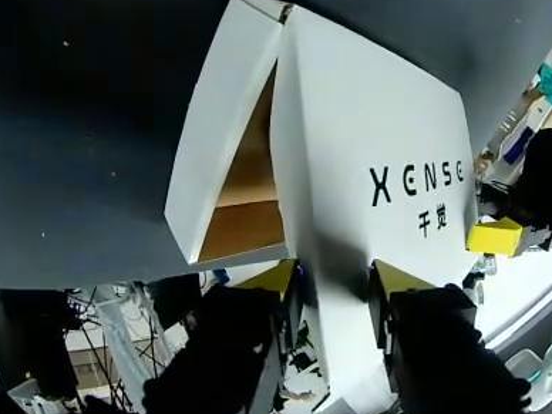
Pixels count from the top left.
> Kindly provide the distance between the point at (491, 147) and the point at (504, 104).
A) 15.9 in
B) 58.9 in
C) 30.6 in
C
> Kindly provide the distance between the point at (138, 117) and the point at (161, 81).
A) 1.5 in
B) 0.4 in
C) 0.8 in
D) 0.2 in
C
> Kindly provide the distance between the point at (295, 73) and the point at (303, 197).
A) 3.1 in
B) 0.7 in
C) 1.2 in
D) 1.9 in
D
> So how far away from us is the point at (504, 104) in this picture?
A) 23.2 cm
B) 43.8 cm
B
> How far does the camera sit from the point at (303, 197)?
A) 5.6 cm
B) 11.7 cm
B
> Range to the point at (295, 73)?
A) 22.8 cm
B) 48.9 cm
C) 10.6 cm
C
